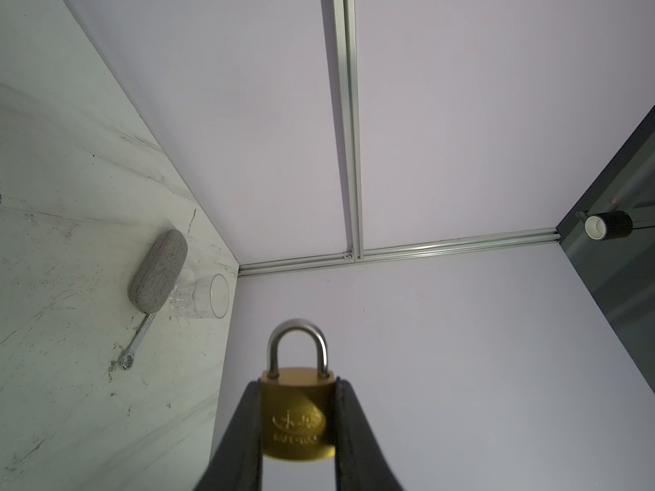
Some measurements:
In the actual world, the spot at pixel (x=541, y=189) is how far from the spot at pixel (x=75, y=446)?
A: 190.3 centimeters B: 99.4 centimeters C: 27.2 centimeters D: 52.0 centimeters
B
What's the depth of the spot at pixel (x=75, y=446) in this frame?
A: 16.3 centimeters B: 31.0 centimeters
B
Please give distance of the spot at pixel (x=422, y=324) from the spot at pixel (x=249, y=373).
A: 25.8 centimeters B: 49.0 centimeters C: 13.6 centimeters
B
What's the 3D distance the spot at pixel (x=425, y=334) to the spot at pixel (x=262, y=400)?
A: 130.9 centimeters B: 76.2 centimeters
B
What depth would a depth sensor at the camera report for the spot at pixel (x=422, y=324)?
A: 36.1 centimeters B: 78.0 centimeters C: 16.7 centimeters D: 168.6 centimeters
B
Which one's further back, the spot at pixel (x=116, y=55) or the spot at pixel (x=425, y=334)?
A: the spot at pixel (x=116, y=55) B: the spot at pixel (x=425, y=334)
B
